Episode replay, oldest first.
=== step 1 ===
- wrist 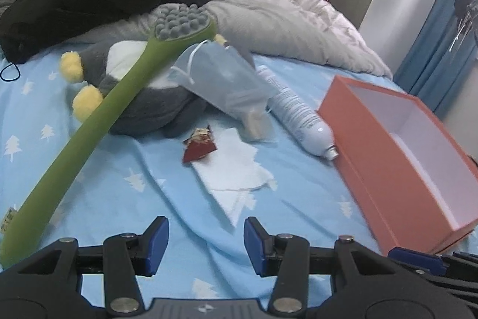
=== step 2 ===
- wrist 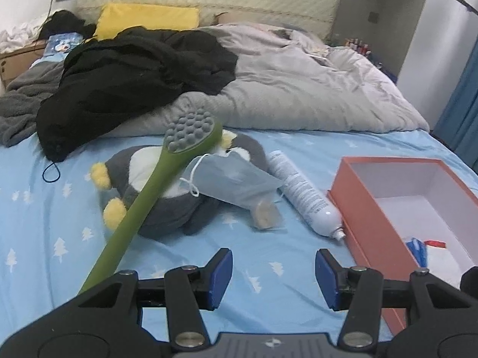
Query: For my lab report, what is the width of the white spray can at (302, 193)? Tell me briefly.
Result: Maybe 0.059m.
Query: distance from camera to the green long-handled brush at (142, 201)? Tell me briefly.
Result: 0.384m.
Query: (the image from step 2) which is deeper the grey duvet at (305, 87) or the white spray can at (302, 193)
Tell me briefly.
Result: It would be the grey duvet.
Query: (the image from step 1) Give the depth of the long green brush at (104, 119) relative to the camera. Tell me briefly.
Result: Approximately 0.297m.
